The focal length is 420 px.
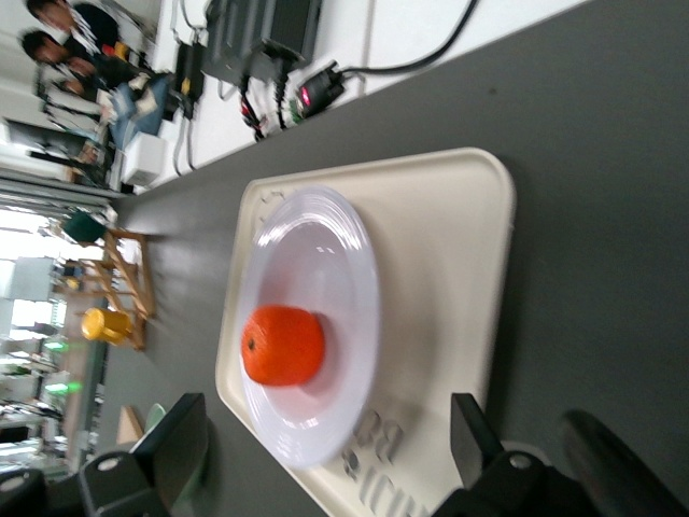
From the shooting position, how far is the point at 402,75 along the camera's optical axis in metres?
0.334

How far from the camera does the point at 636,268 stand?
0.178 meters

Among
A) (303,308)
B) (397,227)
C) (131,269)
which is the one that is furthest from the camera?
(131,269)

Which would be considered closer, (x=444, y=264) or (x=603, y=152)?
(x=603, y=152)

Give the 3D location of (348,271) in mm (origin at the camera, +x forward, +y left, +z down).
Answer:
(341, 0, 10)

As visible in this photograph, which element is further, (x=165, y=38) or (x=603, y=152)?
(x=165, y=38)

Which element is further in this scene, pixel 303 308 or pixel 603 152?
pixel 303 308

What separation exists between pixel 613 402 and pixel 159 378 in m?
0.778

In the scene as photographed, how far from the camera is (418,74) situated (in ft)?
1.009

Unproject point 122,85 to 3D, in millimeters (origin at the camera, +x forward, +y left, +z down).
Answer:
(1179, 645, -498)

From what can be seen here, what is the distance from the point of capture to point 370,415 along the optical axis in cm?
29.8

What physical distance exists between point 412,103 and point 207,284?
43.8 centimetres

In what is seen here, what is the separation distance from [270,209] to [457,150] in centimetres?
26.5

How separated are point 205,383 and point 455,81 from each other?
0.504 metres

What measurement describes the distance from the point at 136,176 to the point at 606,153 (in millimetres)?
1110

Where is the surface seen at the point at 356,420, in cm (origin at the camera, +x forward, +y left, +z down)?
(27.4, -0.6, 10.6)

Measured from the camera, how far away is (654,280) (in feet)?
0.565

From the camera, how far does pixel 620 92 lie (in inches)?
7.60

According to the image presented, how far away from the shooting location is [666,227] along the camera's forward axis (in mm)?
171

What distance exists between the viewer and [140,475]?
102 mm

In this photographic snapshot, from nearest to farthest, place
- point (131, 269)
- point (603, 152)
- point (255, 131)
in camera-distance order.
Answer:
point (603, 152) → point (255, 131) → point (131, 269)

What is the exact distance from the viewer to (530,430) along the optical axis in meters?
0.206

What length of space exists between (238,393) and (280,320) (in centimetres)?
19.2
